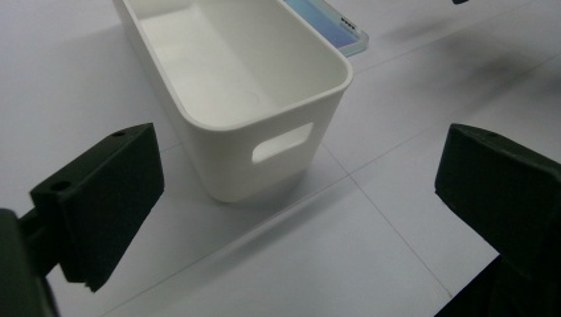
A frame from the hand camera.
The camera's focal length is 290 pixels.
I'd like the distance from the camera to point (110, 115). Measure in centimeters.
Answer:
24.6 cm
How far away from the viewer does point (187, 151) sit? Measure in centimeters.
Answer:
22.0 cm
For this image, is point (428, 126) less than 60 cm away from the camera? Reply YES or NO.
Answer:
YES
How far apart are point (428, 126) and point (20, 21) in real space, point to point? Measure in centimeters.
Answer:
43.1 cm
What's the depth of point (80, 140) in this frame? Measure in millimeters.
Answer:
229 mm
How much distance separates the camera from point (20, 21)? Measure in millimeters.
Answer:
302 mm
